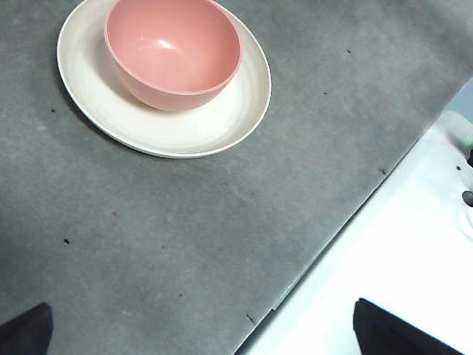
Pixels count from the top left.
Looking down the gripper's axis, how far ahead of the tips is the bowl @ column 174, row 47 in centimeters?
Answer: roughly 34.5 centimetres
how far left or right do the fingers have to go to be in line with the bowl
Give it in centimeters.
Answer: 3.1 centimetres to the left
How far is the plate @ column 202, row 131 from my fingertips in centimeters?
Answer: roughly 28.6 centimetres
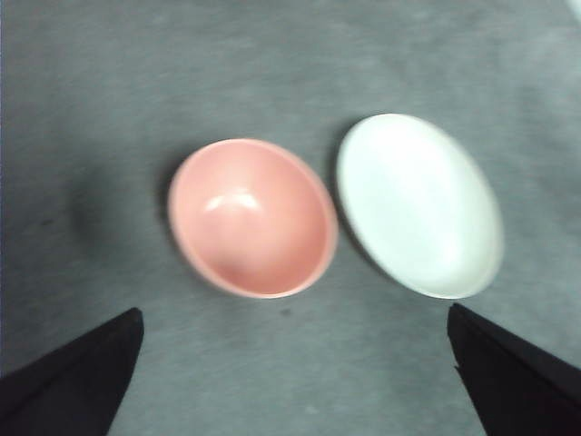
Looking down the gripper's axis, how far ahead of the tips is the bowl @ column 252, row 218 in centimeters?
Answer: roughly 21.7 centimetres
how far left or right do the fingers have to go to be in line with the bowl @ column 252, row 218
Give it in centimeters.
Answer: 3.8 centimetres to the left
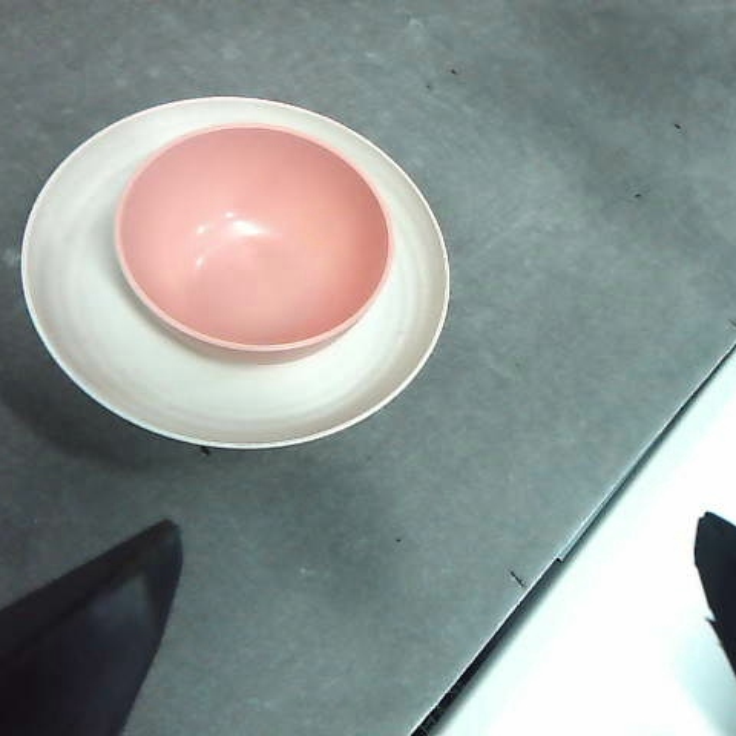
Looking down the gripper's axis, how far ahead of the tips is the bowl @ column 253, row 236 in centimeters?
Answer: roughly 26.9 centimetres
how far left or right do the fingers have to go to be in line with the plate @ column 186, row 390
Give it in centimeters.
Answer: 12.0 centimetres to the left
